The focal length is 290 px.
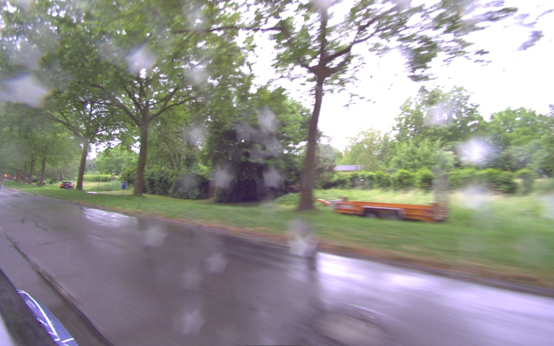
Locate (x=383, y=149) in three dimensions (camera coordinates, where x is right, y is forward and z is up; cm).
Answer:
(2283, 5931, 448)

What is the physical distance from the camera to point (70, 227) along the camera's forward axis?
8.42 metres

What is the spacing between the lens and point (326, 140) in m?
26.0

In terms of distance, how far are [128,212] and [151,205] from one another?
1061mm

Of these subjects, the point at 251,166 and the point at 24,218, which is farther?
the point at 251,166

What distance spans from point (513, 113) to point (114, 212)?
222 ft

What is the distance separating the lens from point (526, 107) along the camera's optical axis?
5534cm

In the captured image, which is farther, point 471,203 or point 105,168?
point 105,168

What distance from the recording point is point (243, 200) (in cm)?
2538

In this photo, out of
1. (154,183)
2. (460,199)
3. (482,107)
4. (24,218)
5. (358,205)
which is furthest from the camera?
(482,107)

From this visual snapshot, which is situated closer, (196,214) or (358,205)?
(196,214)

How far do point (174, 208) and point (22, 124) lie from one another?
26867 mm

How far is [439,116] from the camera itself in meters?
52.9

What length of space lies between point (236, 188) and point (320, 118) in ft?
55.4

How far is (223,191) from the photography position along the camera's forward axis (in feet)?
89.3

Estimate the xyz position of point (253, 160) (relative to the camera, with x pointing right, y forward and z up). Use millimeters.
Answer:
(-1319, 20044, 756)

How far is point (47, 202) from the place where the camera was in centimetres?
1780

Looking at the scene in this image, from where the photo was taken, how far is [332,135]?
2693 cm

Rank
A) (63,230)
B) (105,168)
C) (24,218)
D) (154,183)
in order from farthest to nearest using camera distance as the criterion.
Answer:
(105,168) → (154,183) → (24,218) → (63,230)

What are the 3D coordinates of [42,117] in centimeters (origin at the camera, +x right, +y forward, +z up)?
(-2220, 2773, 509)

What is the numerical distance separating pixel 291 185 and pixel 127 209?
18794 millimetres

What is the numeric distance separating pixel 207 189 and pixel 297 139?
1296cm

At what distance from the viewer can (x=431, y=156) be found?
33.0 m
